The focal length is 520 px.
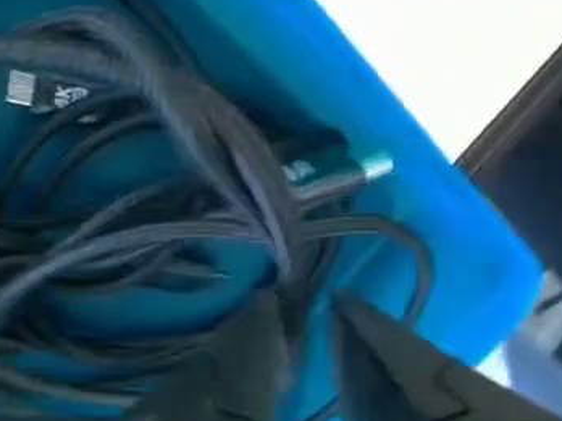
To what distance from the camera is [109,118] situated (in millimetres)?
151

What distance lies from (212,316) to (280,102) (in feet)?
0.259

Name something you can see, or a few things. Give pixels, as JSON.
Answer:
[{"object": "dark strand", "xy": [278, 257]}]

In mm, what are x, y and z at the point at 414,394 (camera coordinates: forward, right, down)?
(62, 16, 22)

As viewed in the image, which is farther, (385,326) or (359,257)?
(359,257)

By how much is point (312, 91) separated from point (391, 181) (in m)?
0.040

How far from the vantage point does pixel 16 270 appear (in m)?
0.144

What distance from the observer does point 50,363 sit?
0.165 m

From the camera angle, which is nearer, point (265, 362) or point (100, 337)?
point (265, 362)

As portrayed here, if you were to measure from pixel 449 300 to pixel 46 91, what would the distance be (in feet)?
0.484

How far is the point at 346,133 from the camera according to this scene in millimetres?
171

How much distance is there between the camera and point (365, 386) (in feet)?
0.242

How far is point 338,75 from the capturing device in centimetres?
14.6

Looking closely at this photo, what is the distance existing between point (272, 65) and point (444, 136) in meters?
0.117

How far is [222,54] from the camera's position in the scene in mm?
165

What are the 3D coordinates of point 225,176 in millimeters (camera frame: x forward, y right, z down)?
(104, -11, -7)

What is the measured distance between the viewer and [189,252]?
17.2 cm
